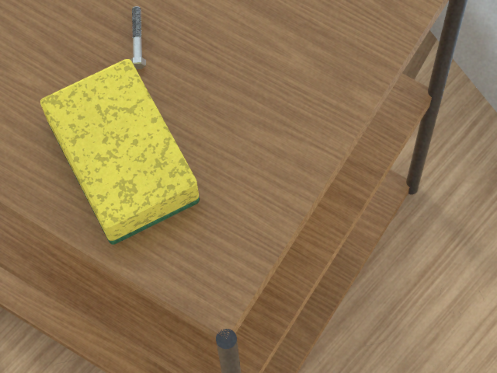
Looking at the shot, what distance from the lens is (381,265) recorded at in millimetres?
1259

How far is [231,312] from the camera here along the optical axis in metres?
0.81

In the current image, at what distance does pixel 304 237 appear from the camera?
1.04 metres

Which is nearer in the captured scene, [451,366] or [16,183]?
[16,183]

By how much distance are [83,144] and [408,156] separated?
54.1 cm

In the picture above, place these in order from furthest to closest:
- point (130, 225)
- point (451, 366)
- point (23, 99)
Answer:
point (451, 366) > point (23, 99) > point (130, 225)

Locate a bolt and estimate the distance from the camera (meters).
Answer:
(137, 39), 0.873 meters

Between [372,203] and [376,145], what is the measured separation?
202 mm

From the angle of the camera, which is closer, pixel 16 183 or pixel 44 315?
pixel 16 183

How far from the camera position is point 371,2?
2.909 ft

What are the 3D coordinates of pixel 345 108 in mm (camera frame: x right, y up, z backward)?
(62, 50, -860)

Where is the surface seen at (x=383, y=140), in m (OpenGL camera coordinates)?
(0.106, 0.036, -1.068)

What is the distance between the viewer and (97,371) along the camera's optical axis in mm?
1229

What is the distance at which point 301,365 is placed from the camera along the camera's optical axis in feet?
4.02

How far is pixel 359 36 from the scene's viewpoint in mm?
878

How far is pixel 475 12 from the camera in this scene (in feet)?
4.01

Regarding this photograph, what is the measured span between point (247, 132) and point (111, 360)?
0.42m

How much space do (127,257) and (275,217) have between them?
9.4 cm
